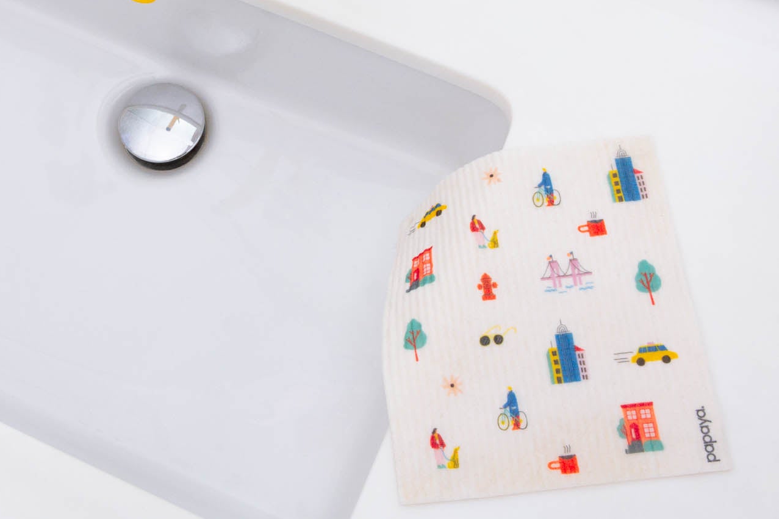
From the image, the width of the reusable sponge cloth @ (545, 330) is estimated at 7 inches.
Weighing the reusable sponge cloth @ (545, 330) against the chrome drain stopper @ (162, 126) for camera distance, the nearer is the reusable sponge cloth.
